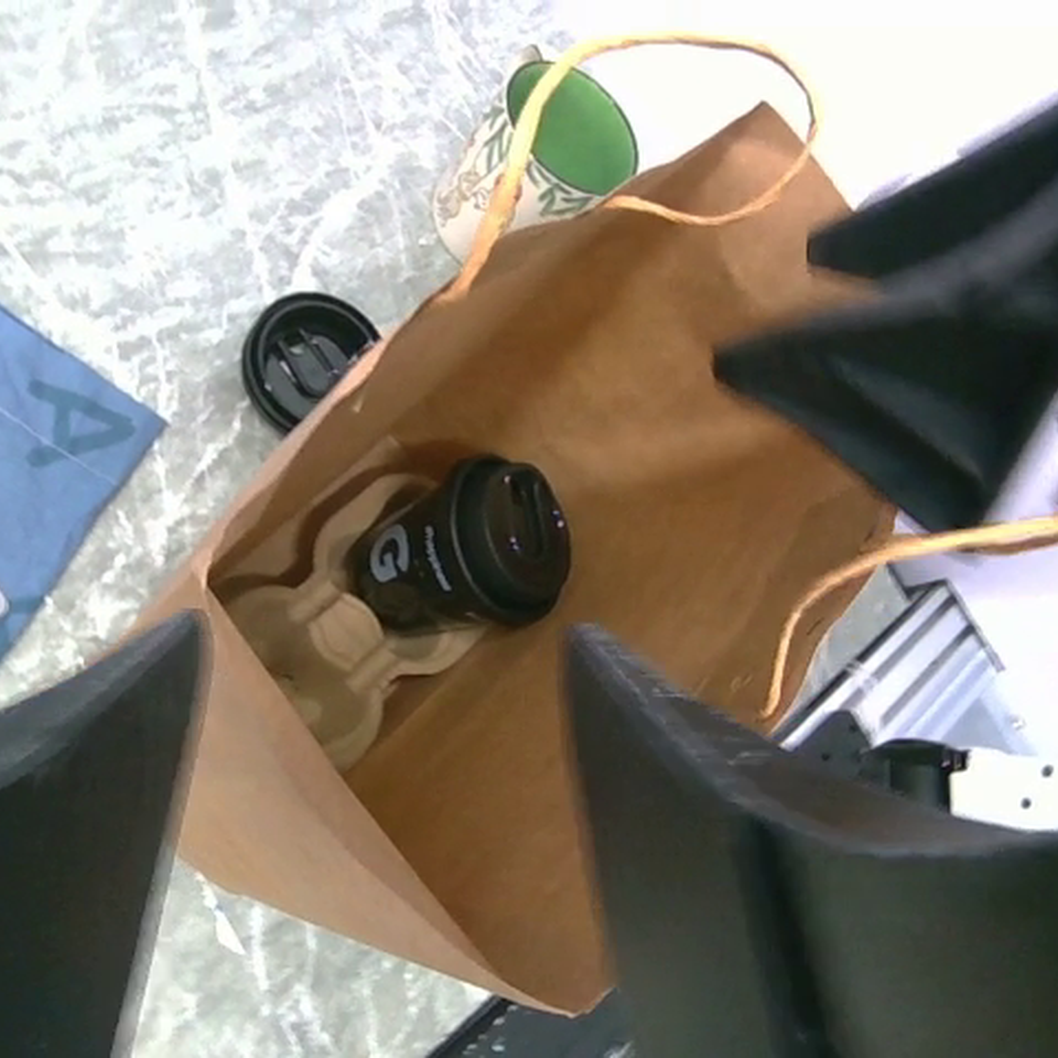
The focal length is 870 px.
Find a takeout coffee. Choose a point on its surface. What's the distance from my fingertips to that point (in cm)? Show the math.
Where the fingertips would meet: pixel (381, 637), depth ≈ 14.9 cm
Takeout coffee: pixel (474, 552), depth ≈ 41.0 cm
Forward = object depth − fingertip depth = 41.0 − 14.9 = 26.1 cm
Right of the fingertips ≈ 3.4 cm
Down from the fingertips ≈ -0.9 cm
Distance = √(forward² + right² + down²) = √(26.1² + 3.4² + (-0.9)²) = 26.3 cm
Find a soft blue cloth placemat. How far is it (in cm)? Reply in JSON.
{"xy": [18, 441], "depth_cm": 45.6}
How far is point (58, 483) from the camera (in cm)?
45.8
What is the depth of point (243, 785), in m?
0.236
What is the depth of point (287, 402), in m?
0.506
